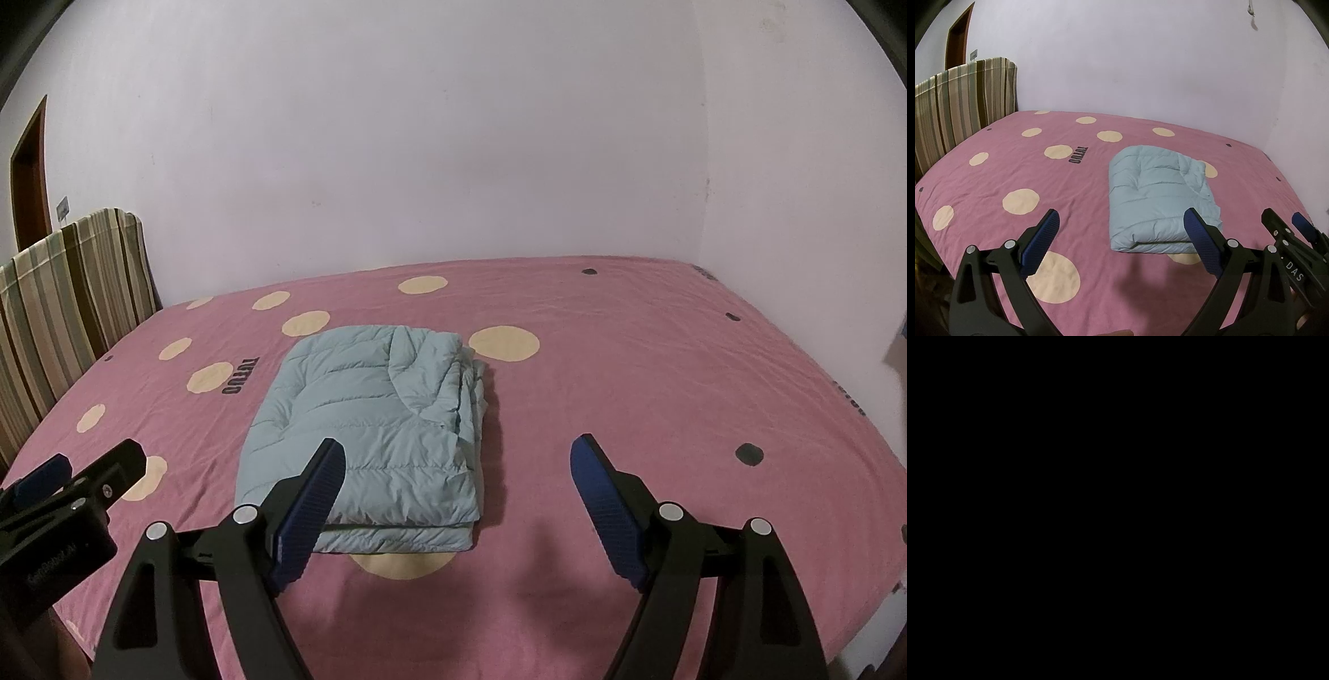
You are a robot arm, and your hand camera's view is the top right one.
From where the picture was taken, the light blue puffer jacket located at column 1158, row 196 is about 11.9 in away.
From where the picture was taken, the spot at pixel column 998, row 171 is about 16.1 in away.
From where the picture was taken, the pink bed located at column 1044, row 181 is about 15.7 in away.
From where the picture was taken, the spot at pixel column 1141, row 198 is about 11.7 in away.
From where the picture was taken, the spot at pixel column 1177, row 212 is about 10.6 in away.
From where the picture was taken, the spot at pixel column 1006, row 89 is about 32.6 in away.
